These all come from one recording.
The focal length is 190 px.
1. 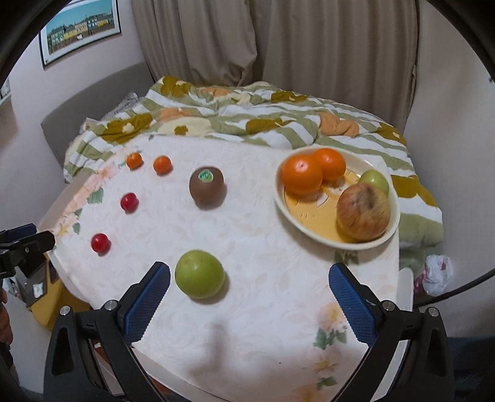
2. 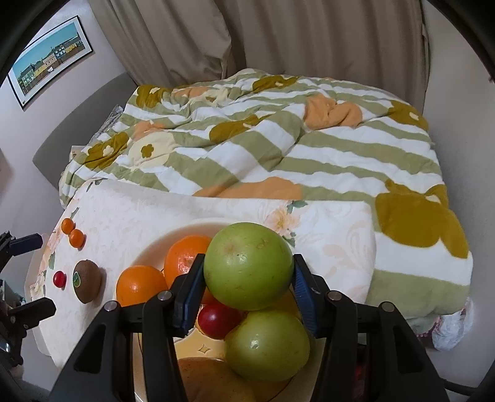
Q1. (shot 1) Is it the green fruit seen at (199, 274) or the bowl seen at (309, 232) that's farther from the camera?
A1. It's the bowl.

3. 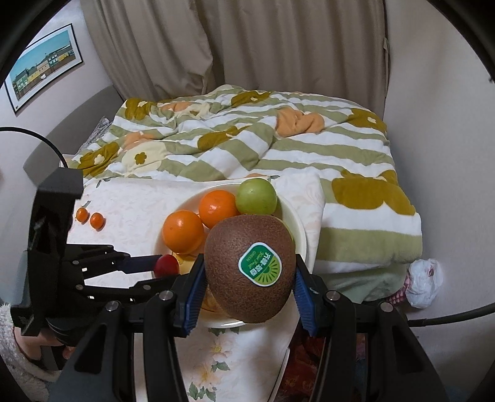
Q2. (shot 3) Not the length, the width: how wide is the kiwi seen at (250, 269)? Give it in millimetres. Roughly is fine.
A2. Something like 48 mm.

